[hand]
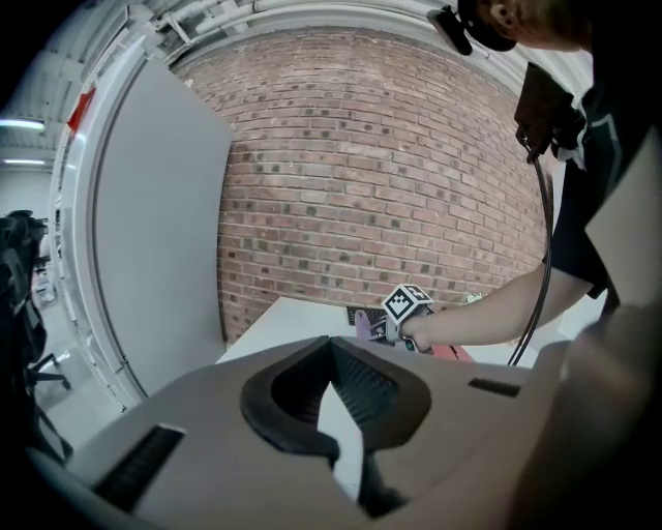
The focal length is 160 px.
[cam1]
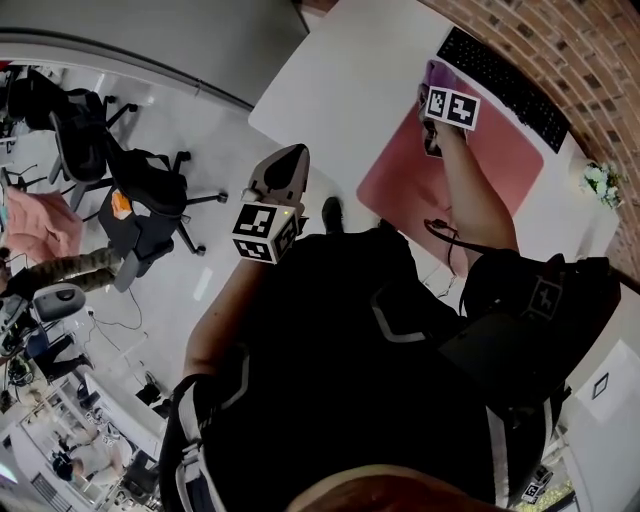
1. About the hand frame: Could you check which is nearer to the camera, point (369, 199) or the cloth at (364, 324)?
The cloth at (364, 324).
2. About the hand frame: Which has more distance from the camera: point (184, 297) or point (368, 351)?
Point (184, 297).
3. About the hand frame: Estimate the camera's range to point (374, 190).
About 24 inches.
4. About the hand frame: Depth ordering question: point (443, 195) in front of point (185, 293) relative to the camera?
Nope.
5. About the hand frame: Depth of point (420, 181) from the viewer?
About 23 inches.
